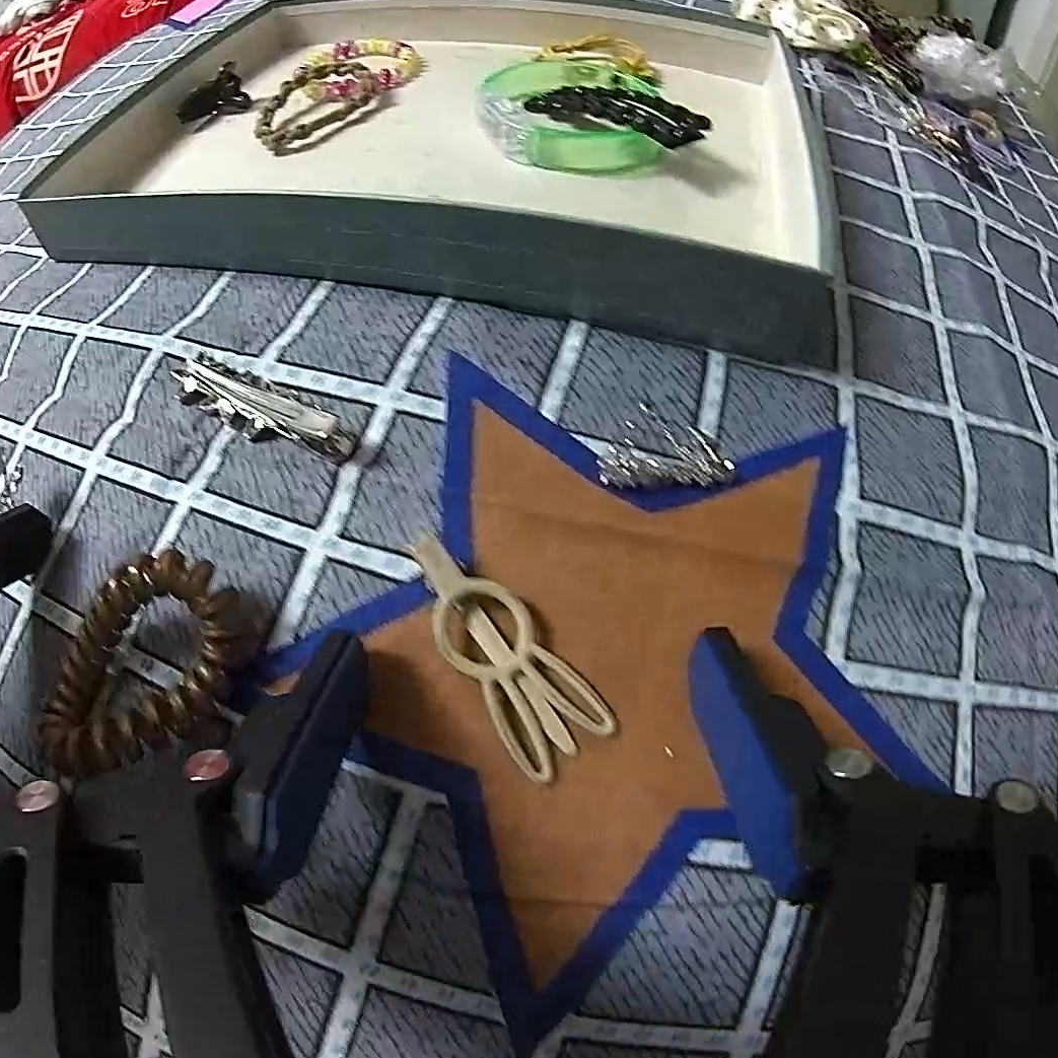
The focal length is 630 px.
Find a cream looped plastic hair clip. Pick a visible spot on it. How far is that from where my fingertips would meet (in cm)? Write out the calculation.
Where the fingertips would meet: pixel (530, 656), depth ~ 12.9 cm
Cream looped plastic hair clip: pixel (512, 675), depth ~ 11.9 cm
Ahead = object depth - fingertip depth = 11.9 - 12.9 = -1.0 cm
Right of the fingertips ~ -0.4 cm
Down from the fingertips ~ 0.1 cm
Distance = sqrt(ahead**2 + right**2 + down**2) = sqrt((-1.0)**2 + (-0.4)**2 + 0.1**2) = 1.1 cm
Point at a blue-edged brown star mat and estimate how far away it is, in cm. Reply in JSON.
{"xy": [644, 563], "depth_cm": 13.3}
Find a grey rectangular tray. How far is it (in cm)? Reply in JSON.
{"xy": [441, 238], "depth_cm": 15.3}
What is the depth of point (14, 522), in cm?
12.0
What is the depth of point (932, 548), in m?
0.134
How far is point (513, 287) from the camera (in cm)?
16.3
